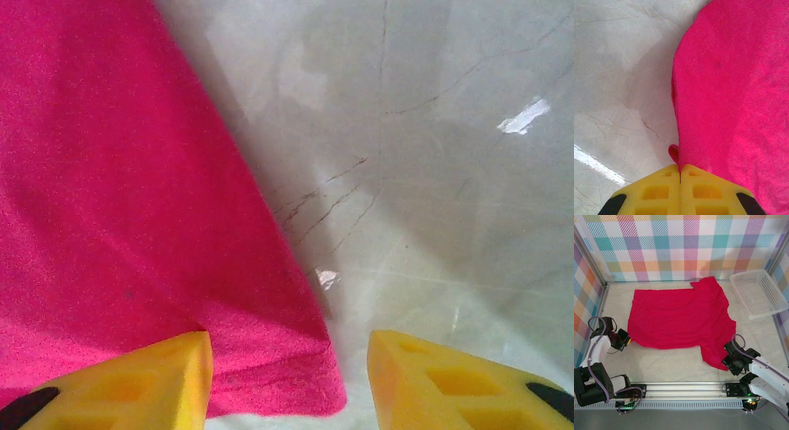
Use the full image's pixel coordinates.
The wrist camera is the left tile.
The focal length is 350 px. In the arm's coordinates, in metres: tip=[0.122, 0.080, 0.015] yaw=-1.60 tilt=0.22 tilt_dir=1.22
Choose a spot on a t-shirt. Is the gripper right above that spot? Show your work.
T-shirt: at (117, 224)
Spot straight below the gripper: (291, 338)
Offset right in the image ≈ -0.046 m
Offset up in the image ≈ 0.032 m
Image right, in the arm's axes = (cos(yaw), sin(yaw)) = (cos(-1.60), sin(-1.60)) = (-0.029, -1.000)
Image up, in the arm's axes = (-sin(yaw), cos(yaw)) = (1.000, -0.029)
Move = offset right × image right + offset up × image up = -0.046 × (-0.029, -1.000) + 0.032 × (1.000, -0.029) = (0.033, 0.045) m
Target = tip + move = (0.122, 0.080) + (0.033, 0.045) = (0.155, 0.125) m
Distance to move = √(0.033² + 0.045²) = 0.056 m
Lined up (within 0.02 m)? 0.056 ≥ 0.02, so no
